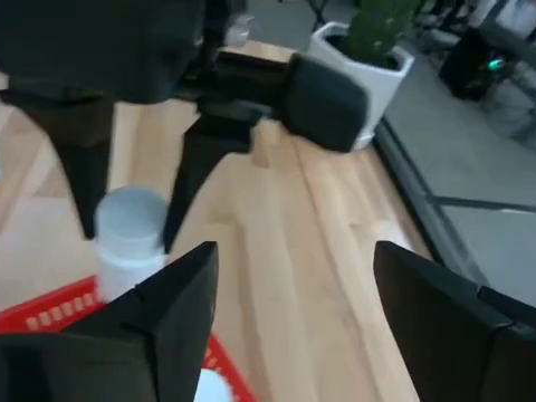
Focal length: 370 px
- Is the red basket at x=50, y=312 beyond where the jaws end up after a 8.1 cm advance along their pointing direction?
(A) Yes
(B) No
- A
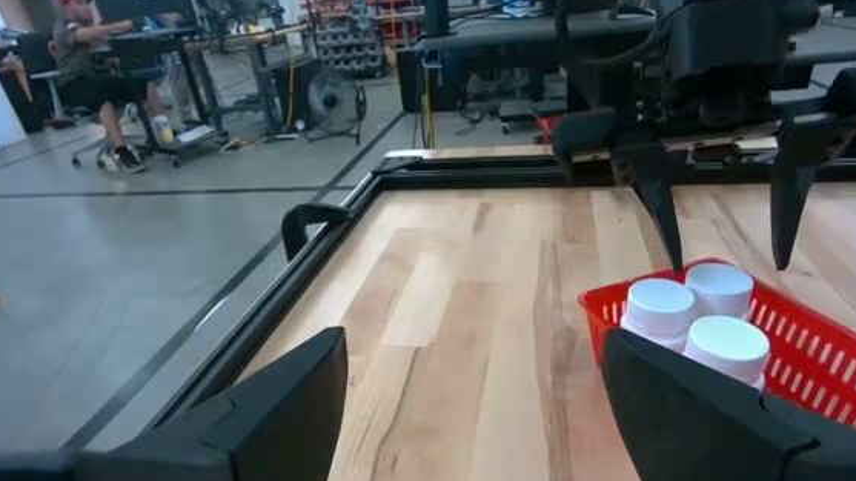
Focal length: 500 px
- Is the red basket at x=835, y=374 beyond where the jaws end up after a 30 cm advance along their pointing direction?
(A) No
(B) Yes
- A
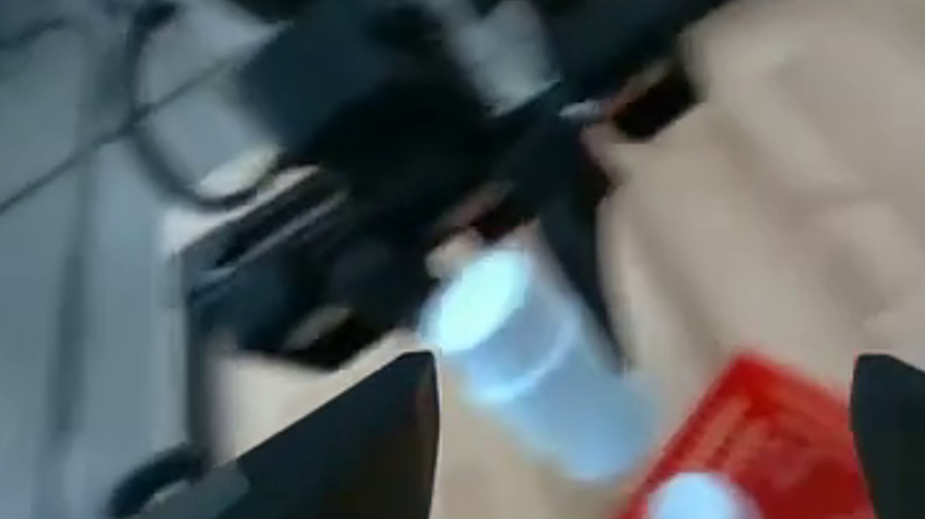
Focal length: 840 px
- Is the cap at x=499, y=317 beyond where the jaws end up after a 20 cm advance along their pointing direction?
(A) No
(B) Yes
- A
